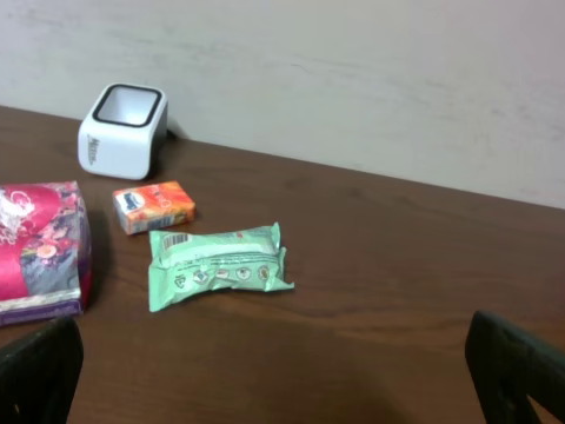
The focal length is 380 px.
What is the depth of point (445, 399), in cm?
27.8
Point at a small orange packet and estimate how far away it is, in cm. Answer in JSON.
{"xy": [155, 206], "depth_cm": 39.1}
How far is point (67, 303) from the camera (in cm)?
27.7
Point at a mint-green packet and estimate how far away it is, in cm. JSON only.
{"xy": [207, 263], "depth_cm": 32.1}
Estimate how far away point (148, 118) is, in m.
0.476
